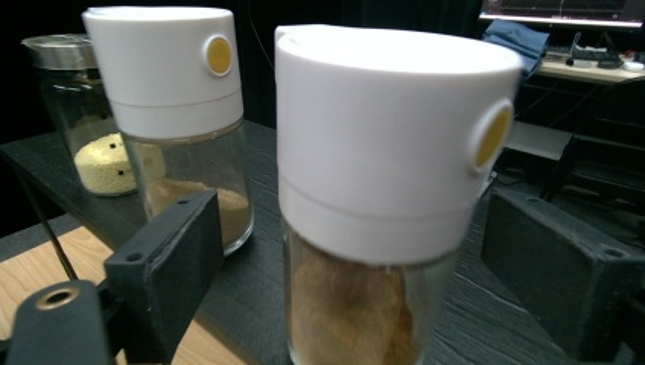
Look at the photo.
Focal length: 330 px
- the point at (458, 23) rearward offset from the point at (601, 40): 0.29 metres
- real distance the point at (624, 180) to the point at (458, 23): 0.97 metres
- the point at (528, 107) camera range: 1.72 metres
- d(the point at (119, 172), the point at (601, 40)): 1.72 metres
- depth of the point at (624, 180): 1.07 metres
